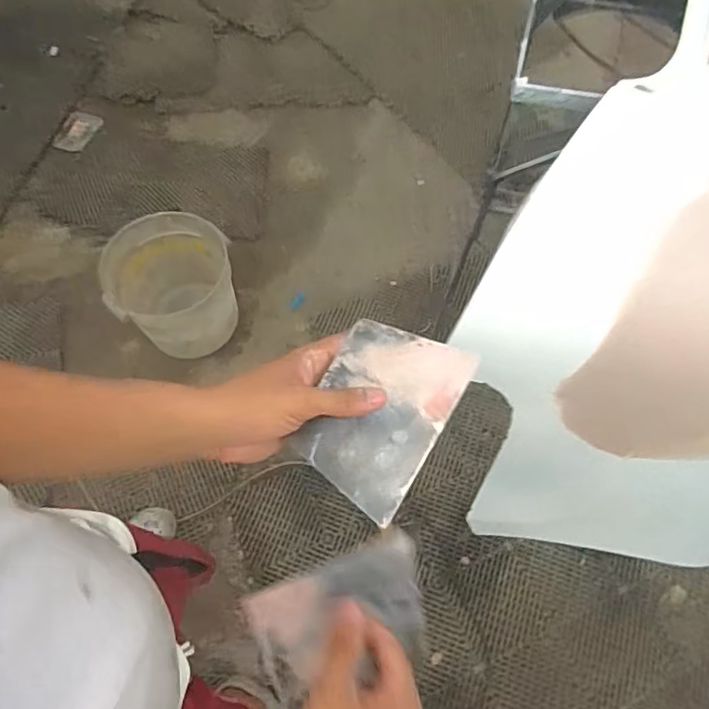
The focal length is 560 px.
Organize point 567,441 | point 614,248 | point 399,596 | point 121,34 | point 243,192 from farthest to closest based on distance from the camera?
point 121,34, point 243,192, point 567,441, point 614,248, point 399,596

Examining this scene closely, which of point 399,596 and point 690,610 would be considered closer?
point 399,596

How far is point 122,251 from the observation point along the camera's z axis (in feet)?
4.904

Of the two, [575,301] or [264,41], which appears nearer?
[575,301]

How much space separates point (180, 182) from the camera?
5.984 ft

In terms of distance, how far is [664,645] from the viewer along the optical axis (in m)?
1.317

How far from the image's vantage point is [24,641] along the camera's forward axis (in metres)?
0.306

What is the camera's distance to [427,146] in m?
2.008

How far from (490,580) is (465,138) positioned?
1.456 m

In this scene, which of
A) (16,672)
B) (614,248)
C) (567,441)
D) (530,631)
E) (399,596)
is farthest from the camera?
(530,631)

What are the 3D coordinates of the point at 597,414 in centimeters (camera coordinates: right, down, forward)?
(31.6, 7.8, 72.8)

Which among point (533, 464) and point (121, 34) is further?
point (121, 34)

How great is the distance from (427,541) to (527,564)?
0.249 meters

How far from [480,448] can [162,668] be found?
3.804ft

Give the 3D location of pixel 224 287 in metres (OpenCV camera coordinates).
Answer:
(-0.322, -0.166, 1.386)

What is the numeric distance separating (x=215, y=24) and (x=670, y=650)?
2.554m

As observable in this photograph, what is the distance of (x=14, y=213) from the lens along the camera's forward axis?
1806 millimetres

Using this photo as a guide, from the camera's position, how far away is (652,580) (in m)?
1.365

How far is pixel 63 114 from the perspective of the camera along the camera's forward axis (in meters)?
1.984

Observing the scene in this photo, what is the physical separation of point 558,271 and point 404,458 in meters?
0.369

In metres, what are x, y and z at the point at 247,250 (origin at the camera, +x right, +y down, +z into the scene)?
(-0.332, -0.325, 1.749)

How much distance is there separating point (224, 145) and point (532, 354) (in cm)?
167.2

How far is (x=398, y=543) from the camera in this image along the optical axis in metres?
0.471
